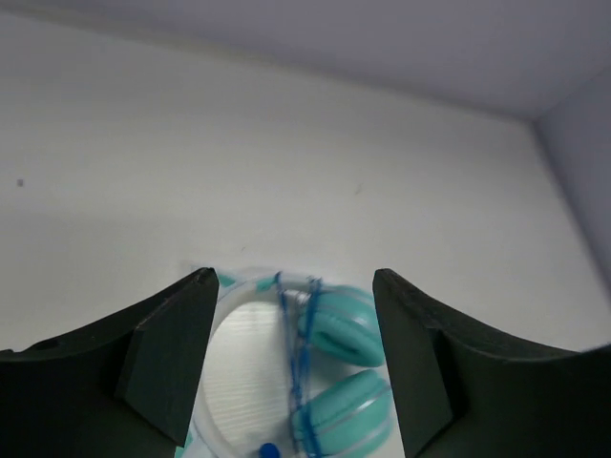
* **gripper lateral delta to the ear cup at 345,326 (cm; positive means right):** +3.9
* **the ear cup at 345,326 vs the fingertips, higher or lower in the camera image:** lower
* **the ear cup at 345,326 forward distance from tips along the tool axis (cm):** 6.3
